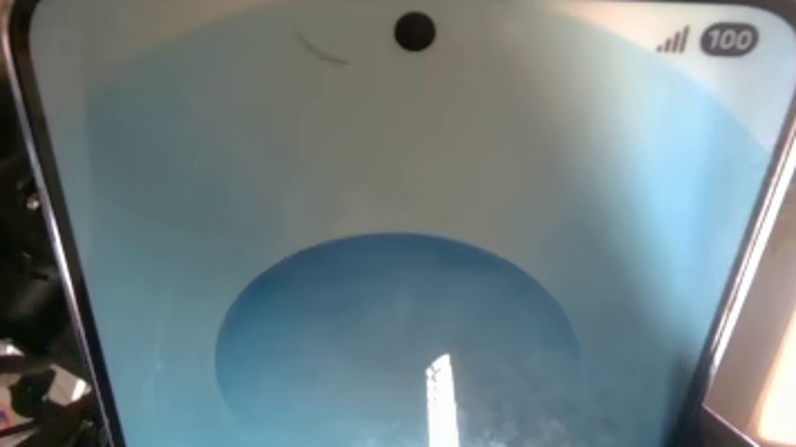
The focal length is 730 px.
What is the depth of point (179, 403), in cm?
8.5
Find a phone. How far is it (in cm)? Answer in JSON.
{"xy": [414, 162], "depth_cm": 6.9}
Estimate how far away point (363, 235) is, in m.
0.073
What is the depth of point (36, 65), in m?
0.064
